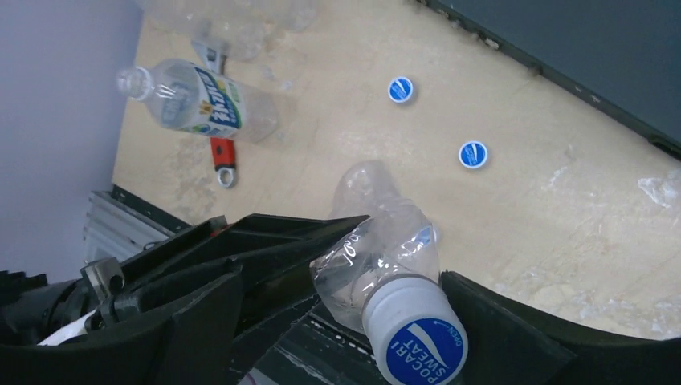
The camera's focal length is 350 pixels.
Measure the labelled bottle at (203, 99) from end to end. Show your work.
True size ~ 19.1 cm
Endpoints: (117, 82), (276, 114)
Size in pixels = sqrt((276 - 117)**2 + (114 - 82)**2) = 162 px
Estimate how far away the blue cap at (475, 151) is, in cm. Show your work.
True size ~ 2.8 cm
Endpoints: (463, 164), (483, 144)
Size in pixels = sqrt((483 - 463)**2 + (164 - 144)**2) = 28 px
Depth = focal length * true size / size in pixels = 350 * 2.8 / 28 = 35.0 cm
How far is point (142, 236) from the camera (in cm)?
60.5
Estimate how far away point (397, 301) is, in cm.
10.9
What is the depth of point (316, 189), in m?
0.462
